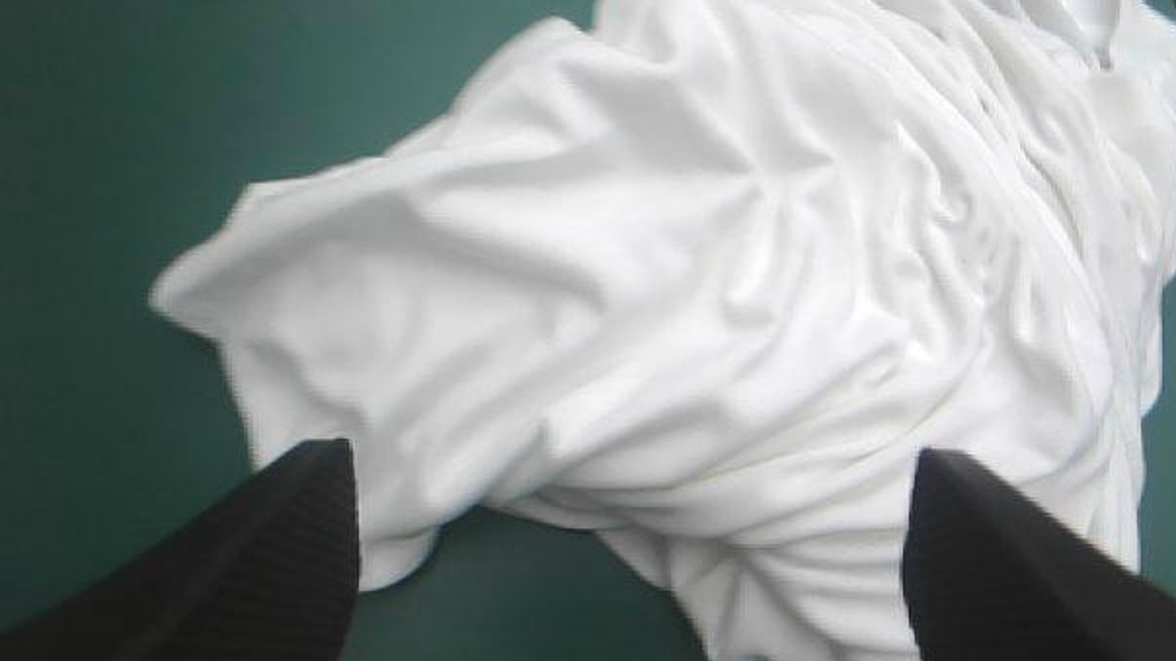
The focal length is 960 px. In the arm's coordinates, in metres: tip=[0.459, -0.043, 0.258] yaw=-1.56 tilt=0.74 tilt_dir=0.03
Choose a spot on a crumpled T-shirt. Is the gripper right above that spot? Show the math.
Crumpled T-shirt: at (742, 268)
Going straight down, the gripper lands at: (628, 582)
Error right in the image ≈ 0.027 m
Error up in the image ≈ 0.071 m
Image right, in the arm's axes = (cos(yaw), sin(yaw)) = (cos(-1.56), sin(-1.56)) = (0.011, -1.000)
Image up, in the arm's axes = (-sin(yaw), cos(yaw)) = (1.000, 0.011)
Move = error right × image right + error up × image up = 0.027 × (0.011, -1.000) + 0.071 × (1.000, 0.011) = (0.071, -0.026) m
New position = tip + move = (0.459, -0.043) + (0.071, -0.026) = (0.530, -0.069) m
Length of the move = √(0.071² + (-0.026)²) = 0.076 m
Lined up (within 0.02 m)? 0.076 ≥ 0.02, so no
